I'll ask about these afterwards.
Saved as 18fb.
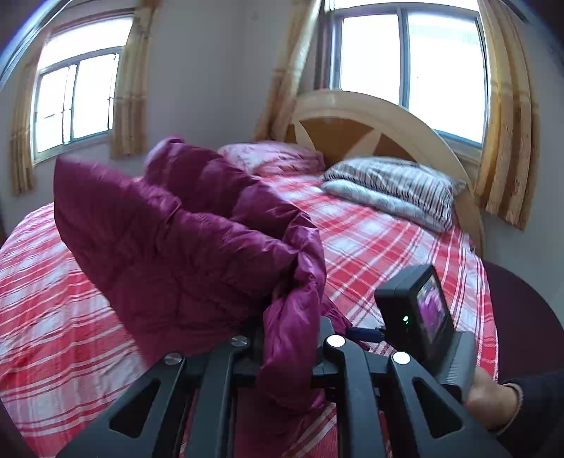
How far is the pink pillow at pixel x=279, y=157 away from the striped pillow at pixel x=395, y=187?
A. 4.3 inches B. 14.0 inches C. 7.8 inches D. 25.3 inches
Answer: D
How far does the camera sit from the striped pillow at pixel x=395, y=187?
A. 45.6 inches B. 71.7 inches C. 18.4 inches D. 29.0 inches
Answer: D
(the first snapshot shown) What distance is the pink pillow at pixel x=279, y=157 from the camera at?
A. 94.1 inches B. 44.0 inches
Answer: B
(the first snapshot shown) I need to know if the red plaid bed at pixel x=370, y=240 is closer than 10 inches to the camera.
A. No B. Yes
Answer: A
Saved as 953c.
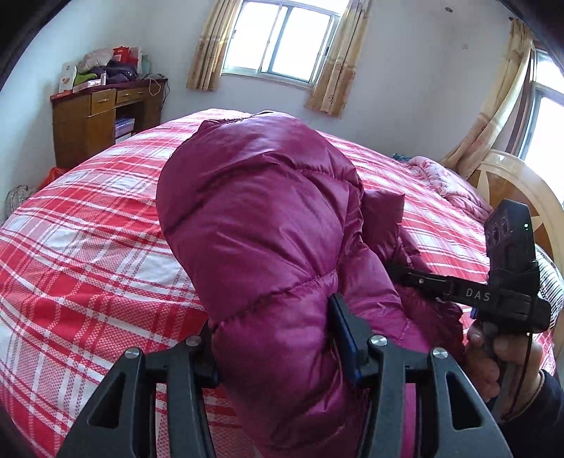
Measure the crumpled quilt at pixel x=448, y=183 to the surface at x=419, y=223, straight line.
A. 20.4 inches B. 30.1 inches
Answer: B
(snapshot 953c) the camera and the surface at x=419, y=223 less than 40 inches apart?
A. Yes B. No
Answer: A
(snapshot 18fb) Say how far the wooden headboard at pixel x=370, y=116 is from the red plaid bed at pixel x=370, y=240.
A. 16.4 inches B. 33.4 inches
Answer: B
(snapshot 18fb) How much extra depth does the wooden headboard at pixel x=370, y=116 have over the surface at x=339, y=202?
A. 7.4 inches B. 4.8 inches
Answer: A
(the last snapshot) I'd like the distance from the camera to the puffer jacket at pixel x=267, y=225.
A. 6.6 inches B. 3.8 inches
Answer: B
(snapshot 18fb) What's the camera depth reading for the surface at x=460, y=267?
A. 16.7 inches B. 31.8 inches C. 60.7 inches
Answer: A
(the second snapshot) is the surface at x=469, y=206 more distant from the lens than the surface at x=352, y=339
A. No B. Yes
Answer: B
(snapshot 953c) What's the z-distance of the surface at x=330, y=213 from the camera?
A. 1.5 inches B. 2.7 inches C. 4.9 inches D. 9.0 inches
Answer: C
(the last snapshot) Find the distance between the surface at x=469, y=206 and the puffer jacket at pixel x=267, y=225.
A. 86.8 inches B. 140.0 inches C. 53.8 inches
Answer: C
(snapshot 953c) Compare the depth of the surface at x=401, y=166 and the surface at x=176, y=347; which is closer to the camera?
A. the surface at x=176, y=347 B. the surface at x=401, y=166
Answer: A
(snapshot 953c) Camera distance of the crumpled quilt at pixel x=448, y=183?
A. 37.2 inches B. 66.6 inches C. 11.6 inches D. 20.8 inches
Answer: A
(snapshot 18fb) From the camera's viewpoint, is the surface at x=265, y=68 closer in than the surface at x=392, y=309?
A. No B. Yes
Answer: A
